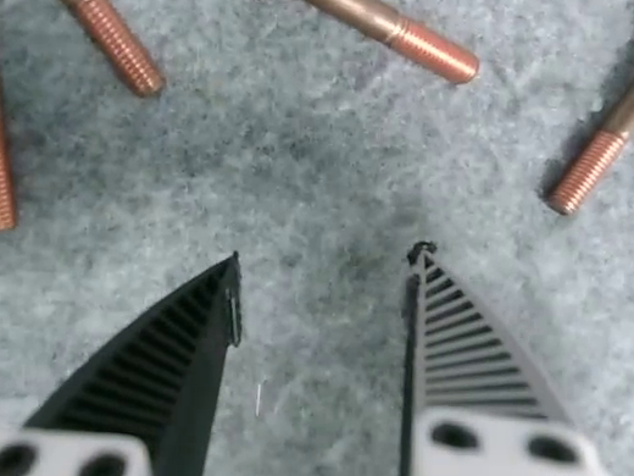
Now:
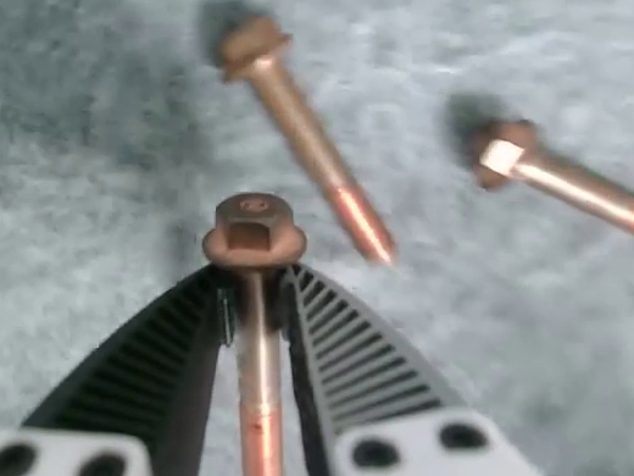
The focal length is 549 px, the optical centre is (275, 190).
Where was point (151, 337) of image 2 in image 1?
on the gripper
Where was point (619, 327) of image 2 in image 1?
[418, 166]
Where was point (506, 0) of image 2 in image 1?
out of view
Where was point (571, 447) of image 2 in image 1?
[388, 307]
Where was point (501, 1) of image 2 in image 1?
out of view
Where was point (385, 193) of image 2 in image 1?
[160, 12]
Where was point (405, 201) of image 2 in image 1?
[182, 22]
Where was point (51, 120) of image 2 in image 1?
out of view
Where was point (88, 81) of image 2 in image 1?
out of view
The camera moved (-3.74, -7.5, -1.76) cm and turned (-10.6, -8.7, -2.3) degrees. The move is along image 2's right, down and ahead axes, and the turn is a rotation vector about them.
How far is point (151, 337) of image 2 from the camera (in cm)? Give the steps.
Match in image 1: it moves with the camera, so can't triangulate
Depth by eye: about 10.1 cm
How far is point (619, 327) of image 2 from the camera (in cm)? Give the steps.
Match in image 1: (418, 166)
Lens distortion: small
Corrected for the turn = (418, 166) rotated by (10.6, 8.7, 2.3) degrees = (520, 66)
Parallax in y = 66 - 327 = -261 px
Pixels from centre = 66 - 190 = -124 px
Depth = (focal length * move down - pixels from centre * move ahead) / parallax = (549 * (-7.5) - (-124) * (-1.76)) / (-261) = (-4117.5 - 218.24) / (-261) = -4335.74 / (-261) = 16.6 cm
